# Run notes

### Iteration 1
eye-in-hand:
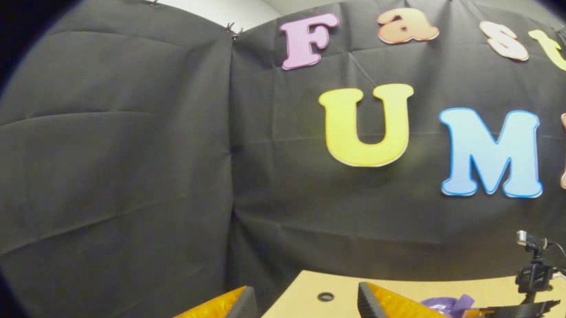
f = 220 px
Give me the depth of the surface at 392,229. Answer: 0.667 m.
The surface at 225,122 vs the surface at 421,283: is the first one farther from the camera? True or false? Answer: True.
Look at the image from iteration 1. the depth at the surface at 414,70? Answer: 0.672 m.

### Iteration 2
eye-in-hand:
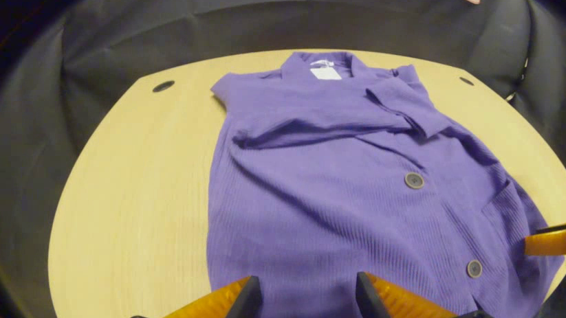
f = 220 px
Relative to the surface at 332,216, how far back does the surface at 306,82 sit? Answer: 0.169 m.
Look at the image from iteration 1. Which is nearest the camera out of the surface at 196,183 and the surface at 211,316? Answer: The surface at 211,316.
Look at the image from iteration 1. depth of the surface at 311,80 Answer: 0.906 m.
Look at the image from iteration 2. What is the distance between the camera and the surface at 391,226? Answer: 0.172 m.
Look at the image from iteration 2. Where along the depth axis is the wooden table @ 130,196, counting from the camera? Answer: 0.231 m.
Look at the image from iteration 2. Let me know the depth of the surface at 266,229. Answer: 0.186 m.
